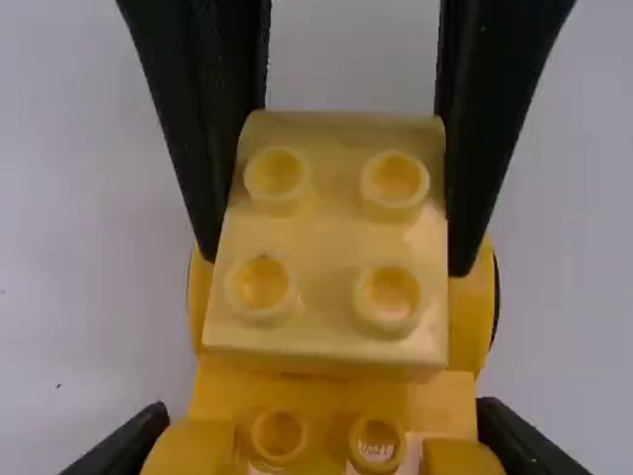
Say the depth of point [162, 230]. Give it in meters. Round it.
0.13
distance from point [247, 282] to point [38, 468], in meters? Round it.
0.07
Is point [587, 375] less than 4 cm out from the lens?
No
